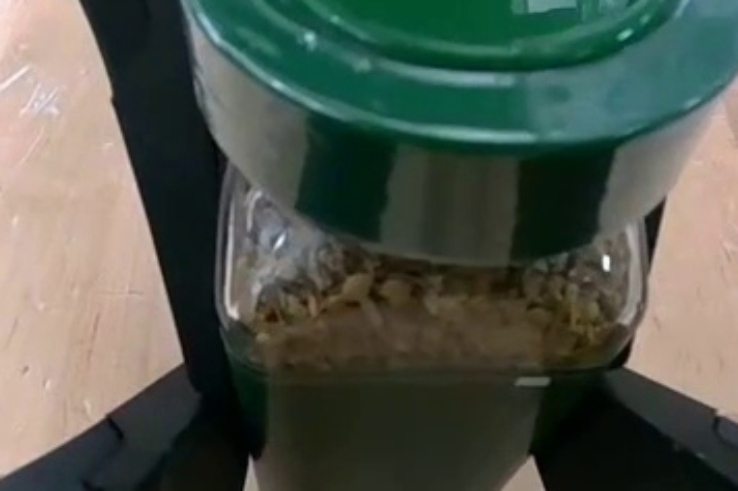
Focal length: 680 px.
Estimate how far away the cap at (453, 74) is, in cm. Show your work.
True size: about 4.2 cm
Edges: (195, 74), (736, 74)
Size in the image = 736 - 195 = 541 px
Distance = focal length * true size / size in the image = 680 * 4.2 / 541 = 5.3 cm
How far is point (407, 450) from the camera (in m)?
0.084
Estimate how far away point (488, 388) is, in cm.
7.0
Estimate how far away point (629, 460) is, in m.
0.074
